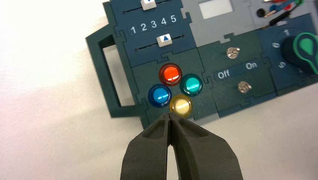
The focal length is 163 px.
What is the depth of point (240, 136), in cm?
33.1
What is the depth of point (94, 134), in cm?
30.2
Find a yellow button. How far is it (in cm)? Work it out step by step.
Location: (182, 105)
Edge pixels: (171, 100), (191, 109)
Size in the image = √((191 − 171)² + (109 − 100)²) = 22 px
Real size ≈ 3.1 cm
Depth = focal length × real size / size in the image = 163 × 3.1 / 22 = 23.0 cm
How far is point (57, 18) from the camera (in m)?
0.306
